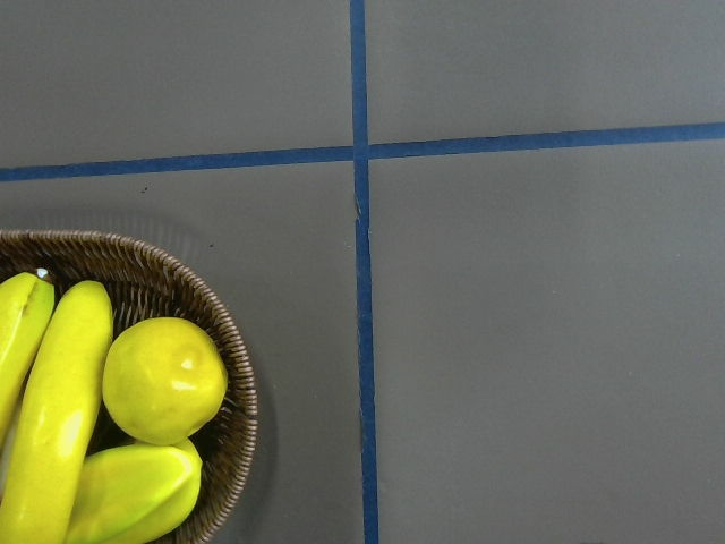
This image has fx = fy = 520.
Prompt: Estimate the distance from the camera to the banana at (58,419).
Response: 295 mm

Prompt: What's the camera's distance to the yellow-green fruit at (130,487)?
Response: 312 mm

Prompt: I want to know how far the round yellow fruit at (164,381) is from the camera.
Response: 303 mm

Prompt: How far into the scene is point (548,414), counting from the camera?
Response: 350 mm

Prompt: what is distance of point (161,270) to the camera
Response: 345 mm

